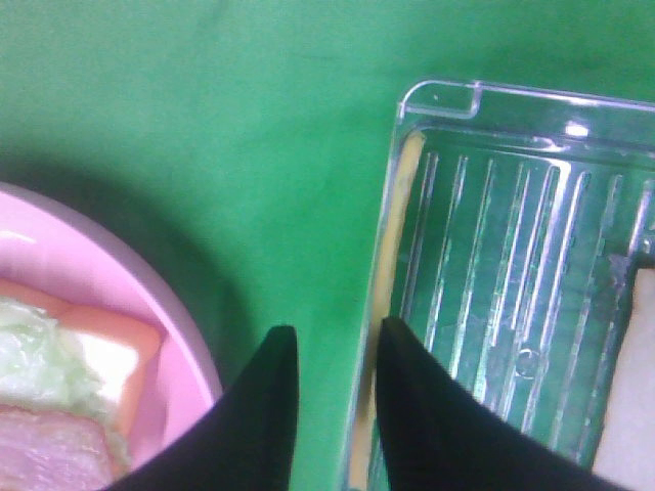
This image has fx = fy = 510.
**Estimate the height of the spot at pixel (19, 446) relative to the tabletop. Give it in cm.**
around 3.4cm

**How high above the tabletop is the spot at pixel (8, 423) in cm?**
around 3.3cm

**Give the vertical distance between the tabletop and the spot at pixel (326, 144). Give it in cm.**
around 0.0cm

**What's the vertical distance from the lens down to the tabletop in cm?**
around 19.6cm

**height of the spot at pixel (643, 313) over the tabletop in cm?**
around 1.9cm

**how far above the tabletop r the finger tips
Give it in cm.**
around 8.3cm

